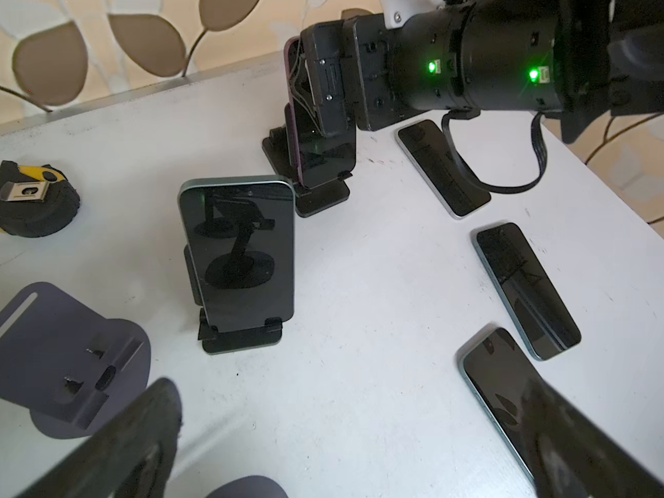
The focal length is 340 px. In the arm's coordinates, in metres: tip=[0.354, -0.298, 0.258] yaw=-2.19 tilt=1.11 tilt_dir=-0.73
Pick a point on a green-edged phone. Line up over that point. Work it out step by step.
Green-edged phone: at (241, 250)
Spot straight below the gripper: (286, 448)
Gap right in the picture ≈ -0.051 m
Gap up in the picture ≈ 0.105 m
Picture right, in the arm's axes = (cos(yaw), sin(yaw)) = (cos(-2.19), sin(-2.19)) = (-0.580, -0.814)
Picture up, in the arm's axes = (-sin(yaw), cos(yaw)) = (0.814, -0.580)
Move = gap right × picture right + gap up × picture up = -0.051 × (-0.580, -0.814) + 0.105 × (0.814, -0.580) = (0.115, -0.019) m
New position = tip + move = (0.354, -0.298) + (0.115, -0.019) = (0.469, -0.317) m
Length of the move = √(0.115² + (-0.019)²) = 0.117 m
Already lined up (within 0.02 m)? 0.117 ≥ 0.02, so no
